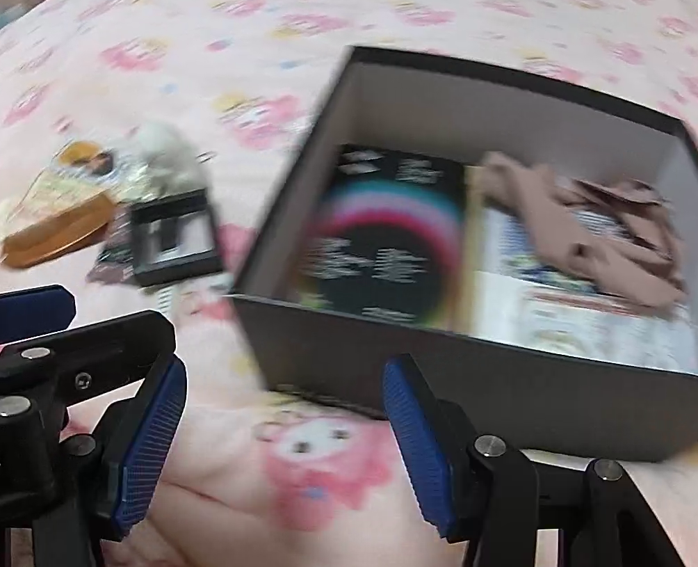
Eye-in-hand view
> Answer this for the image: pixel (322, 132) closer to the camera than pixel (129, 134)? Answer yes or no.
yes
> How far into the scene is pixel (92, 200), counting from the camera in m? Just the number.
0.334
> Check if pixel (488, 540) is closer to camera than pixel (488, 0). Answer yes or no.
yes
